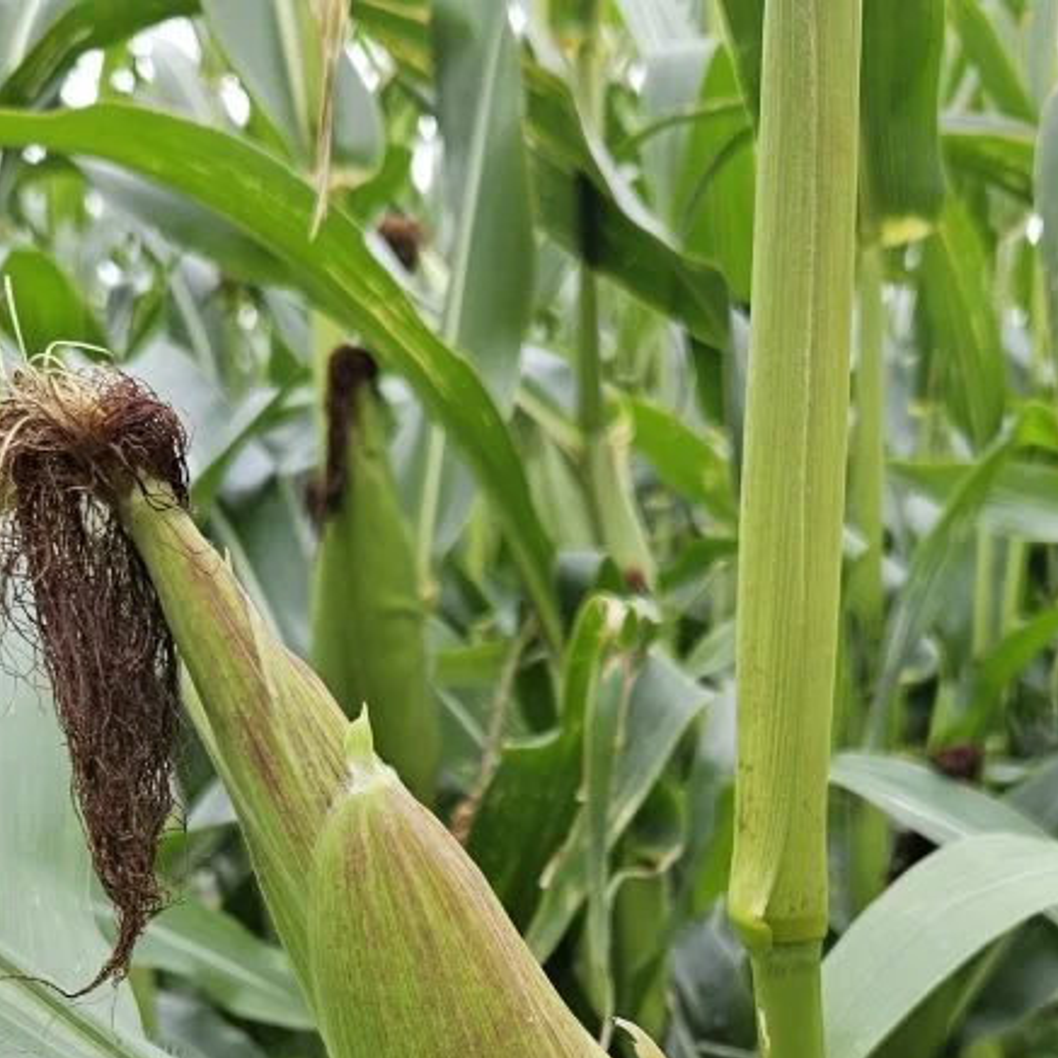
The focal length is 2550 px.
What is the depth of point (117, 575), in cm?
58.9
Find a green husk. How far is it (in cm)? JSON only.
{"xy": [371, 579], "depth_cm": 100.9}
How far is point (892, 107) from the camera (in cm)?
94.8
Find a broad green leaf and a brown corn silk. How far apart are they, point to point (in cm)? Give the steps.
Broad green leaf: at (47, 904), depth ~ 72.6 cm
Brown corn silk: at (95, 606), depth ~ 59.1 cm
Difference in the image plane ~ 8.1 cm
Depth difference = 72.6 - 59.1 = 13.5 cm
Distance = sqrt(difference in the image plane**2 + depth difference**2) = sqrt(8.1**2 + 13.5**2) = 15.7 cm
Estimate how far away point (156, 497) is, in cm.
57.4
